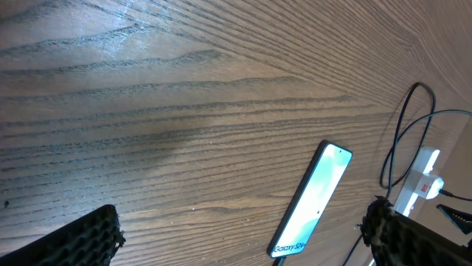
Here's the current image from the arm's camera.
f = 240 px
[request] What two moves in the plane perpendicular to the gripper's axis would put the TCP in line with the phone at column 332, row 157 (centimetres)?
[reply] Right by 11.3 centimetres; down by 7.7 centimetres.
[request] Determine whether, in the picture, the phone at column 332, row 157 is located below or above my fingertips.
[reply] Above.
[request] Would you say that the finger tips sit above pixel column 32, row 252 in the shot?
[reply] Yes.
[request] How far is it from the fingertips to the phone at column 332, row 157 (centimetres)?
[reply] 21.9 centimetres.
